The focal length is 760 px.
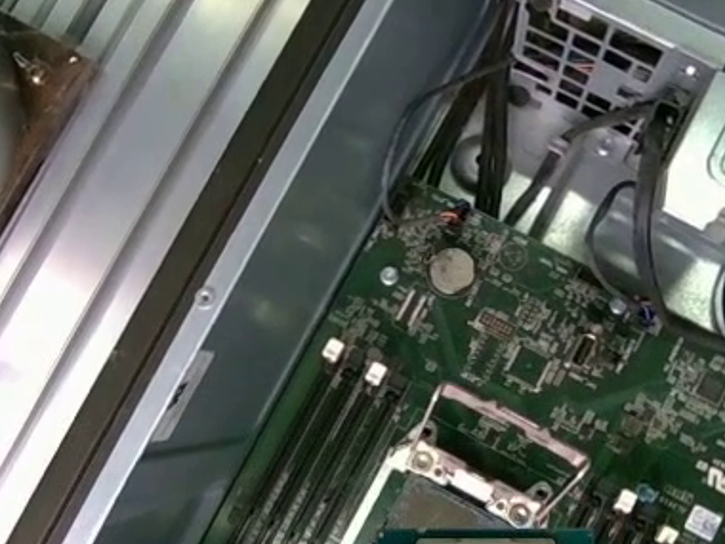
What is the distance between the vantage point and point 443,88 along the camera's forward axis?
314 millimetres

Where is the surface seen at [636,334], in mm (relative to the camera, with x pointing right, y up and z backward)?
(119, -27, -316)

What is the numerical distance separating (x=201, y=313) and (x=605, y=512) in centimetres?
20.1

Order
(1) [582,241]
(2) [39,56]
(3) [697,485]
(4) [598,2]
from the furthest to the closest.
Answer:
(2) [39,56] > (1) [582,241] > (3) [697,485] > (4) [598,2]

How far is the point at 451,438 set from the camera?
31.9cm

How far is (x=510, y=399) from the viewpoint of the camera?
0.32 m

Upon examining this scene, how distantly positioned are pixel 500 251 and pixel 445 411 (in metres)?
0.07

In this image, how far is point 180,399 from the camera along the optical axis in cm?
22.5

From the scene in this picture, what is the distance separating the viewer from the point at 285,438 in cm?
32.7

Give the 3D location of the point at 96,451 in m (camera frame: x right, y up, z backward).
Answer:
(-0.064, -0.043, -0.185)

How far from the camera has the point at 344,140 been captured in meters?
0.24

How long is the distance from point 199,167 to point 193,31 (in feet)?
0.22

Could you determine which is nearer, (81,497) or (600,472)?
(81,497)

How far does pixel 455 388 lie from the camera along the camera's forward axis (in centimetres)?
32.3

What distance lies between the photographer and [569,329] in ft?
1.05

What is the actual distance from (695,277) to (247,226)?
227 millimetres

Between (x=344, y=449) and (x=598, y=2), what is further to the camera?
(x=344, y=449)

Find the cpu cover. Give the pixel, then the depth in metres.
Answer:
(491, 438), 0.317 metres
